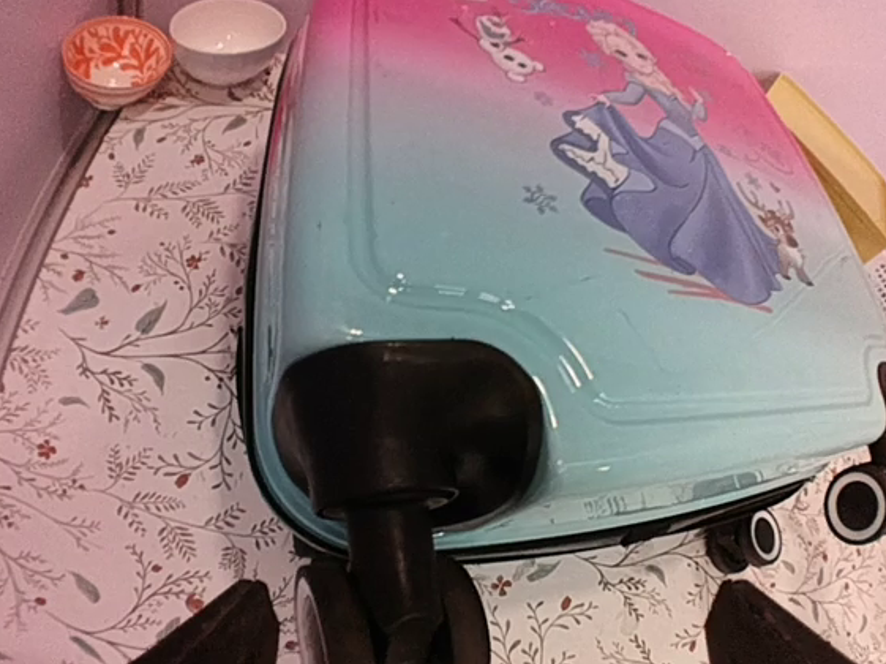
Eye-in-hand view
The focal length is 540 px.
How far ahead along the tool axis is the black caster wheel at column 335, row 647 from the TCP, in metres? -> 0.018
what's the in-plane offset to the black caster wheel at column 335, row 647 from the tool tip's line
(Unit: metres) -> left 0.044 and down 0.044
